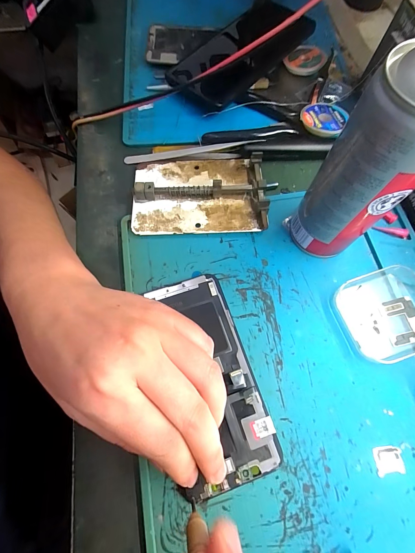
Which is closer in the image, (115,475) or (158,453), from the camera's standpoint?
(158,453)

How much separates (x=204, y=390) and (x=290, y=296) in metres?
0.105

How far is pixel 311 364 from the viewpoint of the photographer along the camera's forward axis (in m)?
0.197

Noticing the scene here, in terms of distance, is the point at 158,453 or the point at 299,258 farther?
the point at 299,258

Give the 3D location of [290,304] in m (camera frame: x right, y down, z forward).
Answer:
(0.066, 0.022, 0.213)

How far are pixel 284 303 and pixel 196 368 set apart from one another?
9.7 cm

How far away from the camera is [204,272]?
220mm

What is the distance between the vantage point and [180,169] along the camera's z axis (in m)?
0.253

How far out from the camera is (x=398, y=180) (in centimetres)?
13.8

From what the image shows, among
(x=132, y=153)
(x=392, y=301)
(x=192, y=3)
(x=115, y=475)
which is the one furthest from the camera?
(x=192, y=3)

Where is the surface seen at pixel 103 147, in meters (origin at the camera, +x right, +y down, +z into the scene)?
(-0.102, -0.127, 0.264)

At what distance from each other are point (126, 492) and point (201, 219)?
20.0cm

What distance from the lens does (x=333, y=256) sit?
22.7cm

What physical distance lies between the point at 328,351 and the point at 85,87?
35.0 centimetres

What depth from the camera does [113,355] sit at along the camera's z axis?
133 mm

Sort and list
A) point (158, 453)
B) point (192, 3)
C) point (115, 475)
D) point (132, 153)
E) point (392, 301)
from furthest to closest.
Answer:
point (192, 3) → point (132, 153) → point (392, 301) → point (115, 475) → point (158, 453)

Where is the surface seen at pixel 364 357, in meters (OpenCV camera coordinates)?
(0.115, 0.059, 0.198)

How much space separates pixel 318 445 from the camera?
0.588 feet

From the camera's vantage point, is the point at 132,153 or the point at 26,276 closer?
the point at 26,276

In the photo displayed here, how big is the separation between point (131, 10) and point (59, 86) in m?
1.141

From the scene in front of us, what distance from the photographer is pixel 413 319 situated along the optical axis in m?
0.203

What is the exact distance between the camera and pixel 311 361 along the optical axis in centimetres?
19.8

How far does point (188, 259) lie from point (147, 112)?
16.8 centimetres
